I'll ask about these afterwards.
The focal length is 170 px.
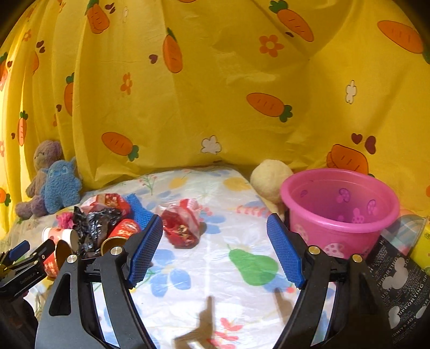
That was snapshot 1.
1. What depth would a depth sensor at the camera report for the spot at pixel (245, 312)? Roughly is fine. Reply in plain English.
147mm from the camera.
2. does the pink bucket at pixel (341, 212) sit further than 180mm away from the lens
yep
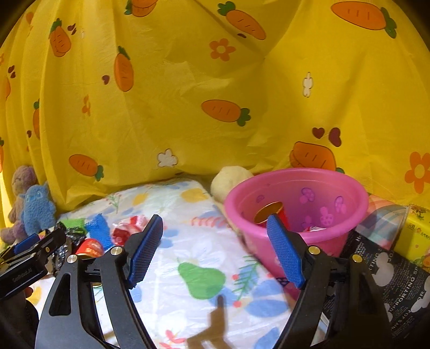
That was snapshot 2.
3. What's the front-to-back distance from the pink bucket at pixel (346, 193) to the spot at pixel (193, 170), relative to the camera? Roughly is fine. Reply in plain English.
Roughly 314mm farther from the camera.
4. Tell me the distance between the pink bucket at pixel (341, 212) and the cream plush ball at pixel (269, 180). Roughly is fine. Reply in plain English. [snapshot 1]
Approximately 227mm.
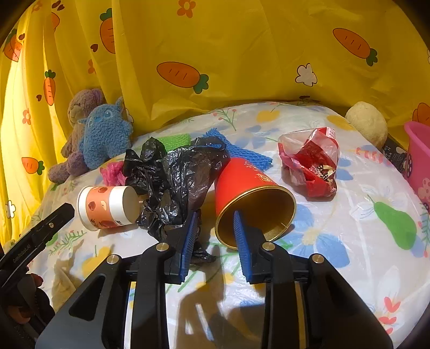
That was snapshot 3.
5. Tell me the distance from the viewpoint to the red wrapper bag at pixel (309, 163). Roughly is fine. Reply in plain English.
163mm from the camera.
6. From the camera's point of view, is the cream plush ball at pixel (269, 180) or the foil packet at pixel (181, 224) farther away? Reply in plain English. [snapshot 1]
Farther: the cream plush ball
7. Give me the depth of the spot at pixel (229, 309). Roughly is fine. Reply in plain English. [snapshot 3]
I'd say 106mm.
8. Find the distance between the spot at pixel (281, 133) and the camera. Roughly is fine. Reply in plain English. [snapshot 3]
It's roughly 304mm from the lens.
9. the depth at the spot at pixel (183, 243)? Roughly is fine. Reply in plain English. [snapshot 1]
I'd estimate 257mm.
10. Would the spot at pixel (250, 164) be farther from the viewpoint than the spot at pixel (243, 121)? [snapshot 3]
nope
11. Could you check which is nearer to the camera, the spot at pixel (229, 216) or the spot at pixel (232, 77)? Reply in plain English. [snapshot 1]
The spot at pixel (229, 216) is closer.
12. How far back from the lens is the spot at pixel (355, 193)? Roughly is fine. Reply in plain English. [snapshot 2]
Approximately 195mm.
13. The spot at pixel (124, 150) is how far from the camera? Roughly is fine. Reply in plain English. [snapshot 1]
562mm from the camera.
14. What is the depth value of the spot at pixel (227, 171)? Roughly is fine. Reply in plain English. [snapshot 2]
It's about 498mm away.
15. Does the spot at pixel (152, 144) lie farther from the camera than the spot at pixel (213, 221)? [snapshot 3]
yep
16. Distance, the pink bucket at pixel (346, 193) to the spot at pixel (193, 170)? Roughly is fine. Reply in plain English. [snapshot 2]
Best guess: 443mm.
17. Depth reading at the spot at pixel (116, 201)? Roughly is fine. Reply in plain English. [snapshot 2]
490mm from the camera.
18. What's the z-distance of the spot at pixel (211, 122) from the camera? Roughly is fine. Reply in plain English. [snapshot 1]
Approximately 482mm.
